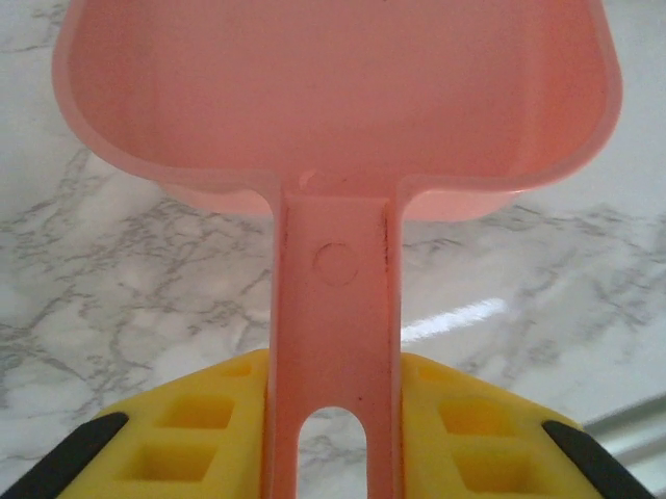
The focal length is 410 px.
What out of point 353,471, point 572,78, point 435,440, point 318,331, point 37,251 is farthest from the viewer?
point 353,471

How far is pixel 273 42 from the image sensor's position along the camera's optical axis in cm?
12.7

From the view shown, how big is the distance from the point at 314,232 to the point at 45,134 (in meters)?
0.116

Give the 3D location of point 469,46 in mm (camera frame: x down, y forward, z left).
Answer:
(-64, 129, -44)

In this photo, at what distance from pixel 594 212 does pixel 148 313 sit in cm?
19.5

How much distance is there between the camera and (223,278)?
156mm

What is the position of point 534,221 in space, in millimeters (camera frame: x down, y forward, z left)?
(-11, 178, -89)

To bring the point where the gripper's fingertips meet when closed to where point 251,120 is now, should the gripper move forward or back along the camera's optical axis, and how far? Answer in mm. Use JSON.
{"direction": "forward", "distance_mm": 29}

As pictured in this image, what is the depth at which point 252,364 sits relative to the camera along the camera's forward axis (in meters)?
0.084

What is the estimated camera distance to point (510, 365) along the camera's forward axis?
183 millimetres

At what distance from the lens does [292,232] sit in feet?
0.285

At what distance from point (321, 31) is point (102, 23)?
0.062m

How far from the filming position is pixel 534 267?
180 mm

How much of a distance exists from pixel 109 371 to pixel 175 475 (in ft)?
0.351

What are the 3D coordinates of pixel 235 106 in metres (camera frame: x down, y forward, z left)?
(-0.043, 0.124, 0.029)

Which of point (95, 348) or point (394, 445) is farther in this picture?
point (95, 348)

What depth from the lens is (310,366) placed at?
0.268 feet

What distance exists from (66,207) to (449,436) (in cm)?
14.6

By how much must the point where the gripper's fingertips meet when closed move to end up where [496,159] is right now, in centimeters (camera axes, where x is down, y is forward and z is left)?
(-5.6, 2.8, -4.9)

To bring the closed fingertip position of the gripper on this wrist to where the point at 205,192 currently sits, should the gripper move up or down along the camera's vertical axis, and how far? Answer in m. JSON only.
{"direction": "up", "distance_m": 0.042}

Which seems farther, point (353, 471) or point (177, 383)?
point (353, 471)

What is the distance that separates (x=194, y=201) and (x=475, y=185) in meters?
0.064

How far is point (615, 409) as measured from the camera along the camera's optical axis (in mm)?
196

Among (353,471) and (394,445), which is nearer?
(394,445)

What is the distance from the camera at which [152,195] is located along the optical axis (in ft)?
0.487

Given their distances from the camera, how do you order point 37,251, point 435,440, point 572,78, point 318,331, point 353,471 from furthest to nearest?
point 353,471 > point 37,251 > point 572,78 > point 318,331 > point 435,440

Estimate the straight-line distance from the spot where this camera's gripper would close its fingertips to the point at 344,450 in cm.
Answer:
9.5
